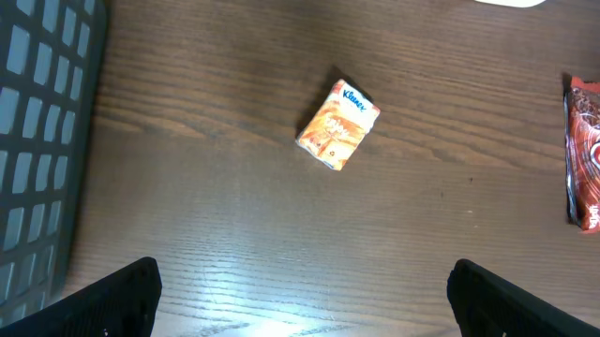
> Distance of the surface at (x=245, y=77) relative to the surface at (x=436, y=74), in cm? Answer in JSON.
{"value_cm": 20.9}
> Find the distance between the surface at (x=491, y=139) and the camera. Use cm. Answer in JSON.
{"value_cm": 34.4}
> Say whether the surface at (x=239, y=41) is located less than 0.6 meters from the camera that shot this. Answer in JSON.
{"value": true}
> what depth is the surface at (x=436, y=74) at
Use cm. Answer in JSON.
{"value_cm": 33.7}
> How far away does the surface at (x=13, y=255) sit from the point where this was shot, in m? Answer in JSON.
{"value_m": 0.196}
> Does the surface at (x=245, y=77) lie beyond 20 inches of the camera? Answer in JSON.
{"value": false}
